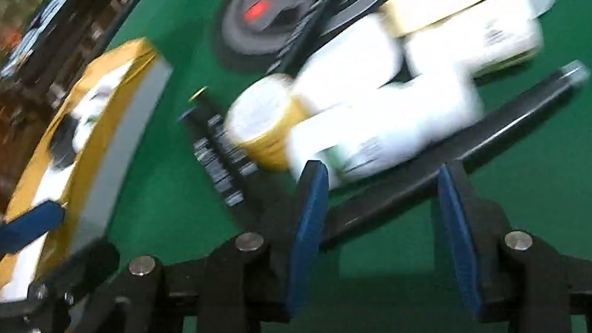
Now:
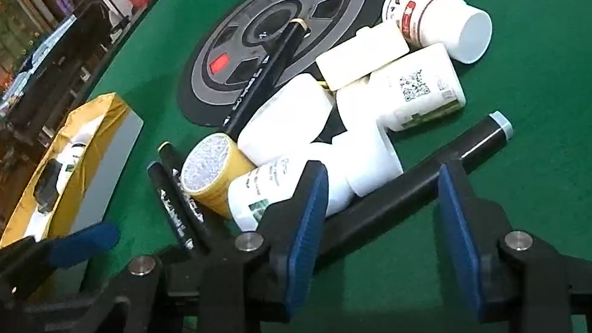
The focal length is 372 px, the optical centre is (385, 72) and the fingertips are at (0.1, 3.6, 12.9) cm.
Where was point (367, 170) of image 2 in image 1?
[445, 114]
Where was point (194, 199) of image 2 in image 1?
[244, 147]
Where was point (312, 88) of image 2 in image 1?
[375, 34]
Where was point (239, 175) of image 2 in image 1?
[297, 122]
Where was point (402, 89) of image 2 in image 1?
[483, 34]
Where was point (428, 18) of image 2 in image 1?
out of view
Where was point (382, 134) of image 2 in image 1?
[461, 79]
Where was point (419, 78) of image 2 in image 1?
[496, 26]
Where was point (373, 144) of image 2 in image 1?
[451, 89]
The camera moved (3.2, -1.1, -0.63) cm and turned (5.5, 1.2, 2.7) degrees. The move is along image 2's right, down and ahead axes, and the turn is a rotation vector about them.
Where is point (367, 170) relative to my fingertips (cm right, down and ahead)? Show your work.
Match in image 1: (445, 114)
Lens distortion: small
With the camera's turn undone = (445, 114) rotated by (-5.5, -1.2, -2.7) degrees = (441, 148)
Disparity in x = 441 − 367 = 74 px
Pixels from centre = 441 − 385 = 56 px
Depth = (focal length × move right − pixels from centre × move ahead) ÷ disparity = (372 × 3.2 − 56 × (-0.63)) ÷ 74 = (1190.4 − (-35.28)) ÷ 74 = 1225.68 ÷ 74 = 16.6 cm
Right of the camera ≈ -0.9 cm
Down from the camera ≈ 4.5 cm
From the fingertips = (right, down, depth) − fingertips = (-0.9, 4.5, 16.6) − (0.1, 3.6, 12.9) = (-1.0, 0.9, 3.7) cm
Between the fingers? no
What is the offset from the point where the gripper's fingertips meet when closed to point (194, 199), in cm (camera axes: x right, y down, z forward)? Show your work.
Match in image 1: (244, 147)
Lens distortion: too large to triangulate
Depth by eye ≈ 18.5 cm
Right of the camera ≈ -11.1 cm
Down from the camera ≈ 7.3 cm
From the fingertips = (right, down, depth) − fingertips = (-11.1, 7.3, 18.5) − (0.1, 3.6, 12.9) = (-11.2, 3.7, 5.6) cm
Between the fingers? no
